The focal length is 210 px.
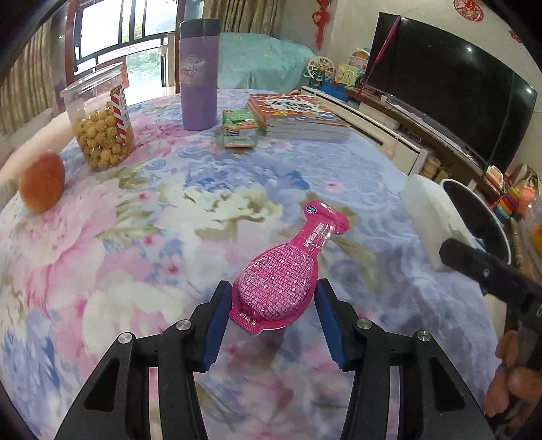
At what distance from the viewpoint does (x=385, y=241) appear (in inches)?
7.63

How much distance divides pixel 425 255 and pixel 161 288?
0.26 metres

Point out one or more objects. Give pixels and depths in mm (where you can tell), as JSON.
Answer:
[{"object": "purple tumbler", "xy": [198, 78], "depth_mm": 231}, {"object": "foam block", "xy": [427, 217], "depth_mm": 116}, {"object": "green drink carton", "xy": [239, 130], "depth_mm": 251}, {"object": "orange-red fruit", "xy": [42, 183]}, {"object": "table", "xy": [136, 254], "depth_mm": 150}, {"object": "TV", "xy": [451, 91]}]

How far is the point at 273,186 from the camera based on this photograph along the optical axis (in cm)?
22.5

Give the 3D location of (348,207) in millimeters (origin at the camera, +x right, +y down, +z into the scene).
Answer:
(80, -27, 217)

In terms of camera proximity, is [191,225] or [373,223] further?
[373,223]

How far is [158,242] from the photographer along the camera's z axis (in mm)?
161

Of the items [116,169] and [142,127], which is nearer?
[116,169]

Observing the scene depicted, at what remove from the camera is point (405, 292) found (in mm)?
159

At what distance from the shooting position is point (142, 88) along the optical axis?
85.93 inches

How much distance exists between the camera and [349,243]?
18.6cm

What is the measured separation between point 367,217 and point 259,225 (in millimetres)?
117

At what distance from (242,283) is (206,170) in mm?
170

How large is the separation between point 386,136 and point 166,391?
4.733 ft

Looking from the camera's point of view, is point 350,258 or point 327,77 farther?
point 327,77

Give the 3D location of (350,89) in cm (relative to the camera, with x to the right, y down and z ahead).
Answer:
(53.9, -101.6, 116.3)

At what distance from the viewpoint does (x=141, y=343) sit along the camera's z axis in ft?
0.21

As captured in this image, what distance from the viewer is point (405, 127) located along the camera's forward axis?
3.437 feet
